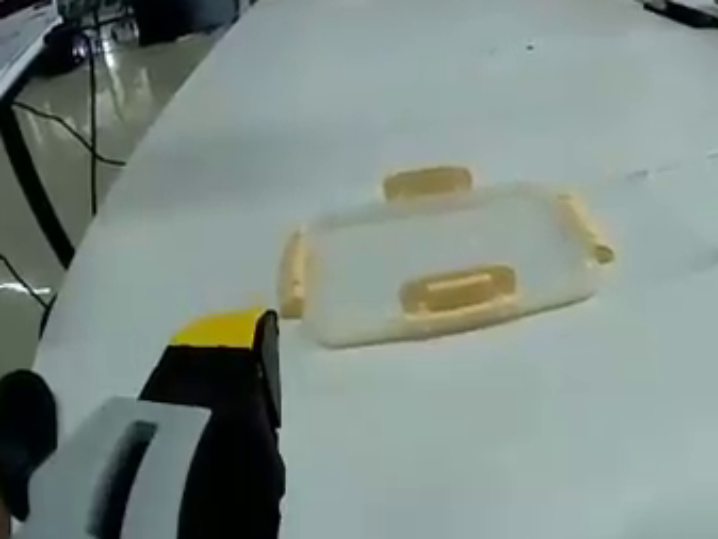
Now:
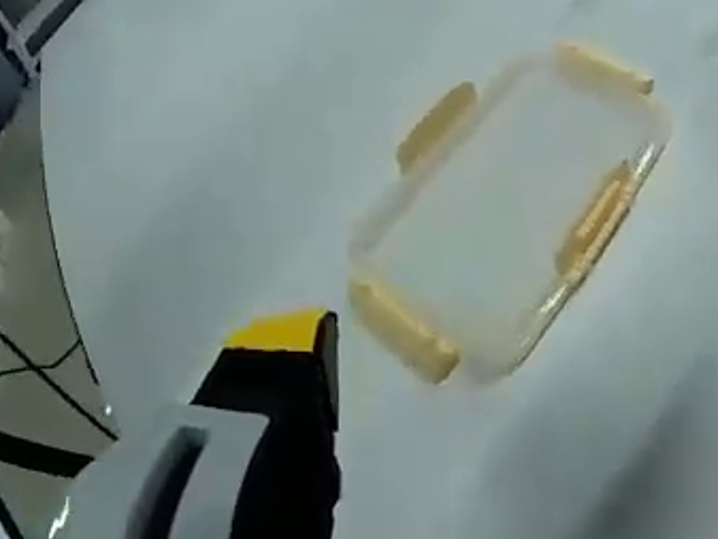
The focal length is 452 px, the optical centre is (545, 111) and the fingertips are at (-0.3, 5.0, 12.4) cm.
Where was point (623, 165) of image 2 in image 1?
[504, 269]
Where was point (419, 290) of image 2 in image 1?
[327, 264]
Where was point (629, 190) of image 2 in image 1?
[511, 303]
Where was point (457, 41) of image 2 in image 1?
[507, 155]
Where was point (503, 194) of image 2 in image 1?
[431, 254]
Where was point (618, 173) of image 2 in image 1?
[494, 272]
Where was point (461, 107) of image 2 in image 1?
[452, 184]
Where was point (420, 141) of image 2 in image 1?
[408, 185]
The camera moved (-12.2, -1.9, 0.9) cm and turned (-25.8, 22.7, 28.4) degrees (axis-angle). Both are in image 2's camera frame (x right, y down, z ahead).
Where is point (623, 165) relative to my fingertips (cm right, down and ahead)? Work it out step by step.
Same point in image 1: (504, 269)
Lens distortion: small
Corrected for the turn = (504, 269) rotated by (25.8, -22.7, -28.4) degrees = (356, 116)
Disparity in x = 356 - 623 = -267 px
Pixels from centre = 356 - 545 = -189 px
Depth = (focal length * move right - pixels from centre * move ahead) / disparity = (452 * (-12.2) - (-189) * 0.9) / (-267) = (-5514.4 - (-170.1)) / (-267) = -5344.3 / (-267) = 20.0 cm
Right of the camera = (x - centre x) * depth / focal length = (623 - 545) * 20.0 / 452 = 3.5 cm
Down from the camera = (y - centre y) * depth / focal length = (165 - 111) * 20.0 / 452 = 2.4 cm
From the fingertips = (right, down, depth) - fingertips = (3.5, 2.4, 20.0) - (-0.3, 5.0, 12.4) = (3.8, -2.6, 7.6) cm
Between the fingers? no
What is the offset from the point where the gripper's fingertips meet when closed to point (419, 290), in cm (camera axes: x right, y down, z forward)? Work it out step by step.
Same point in image 1: (327, 264)
Lens distortion: large, but it has little effect on this depth
Corrected for the turn = (327, 264) rotated by (25.8, -22.7, -28.4) degrees = (168, 219)
Disparity in x = 168 - 419 = -251 px
Pixels from centre = 168 - 545 = -377 px
Depth = (focal length * move right - pixels from centre * move ahead) / disparity = (452 * (-12.2) - (-377) * 0.9) / (-251) = (-5514.4 - (-339.3)) / (-251) = -5175.1 / (-251) = 20.6 cm
Right of the camera: about -6.3 cm
Down from the camera: about 8.9 cm
From the fingertips = (right, down, depth) - fingertips = (-6.3, 8.9, 20.6) - (-0.3, 5.0, 12.4) = (-6.0, 3.9, 8.2) cm
Between the fingers? no
